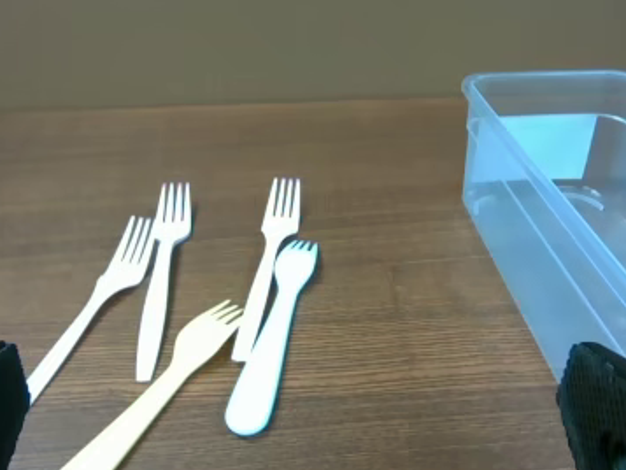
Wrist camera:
Work out how far the white plastic fork near <283, 211> is from the camera's viewpoint. [millimetres] Digits only.
Answer: 440
left shift needed to align gripper with the white plastic fork near <283, 211>? (Y/N)
Answer: Y
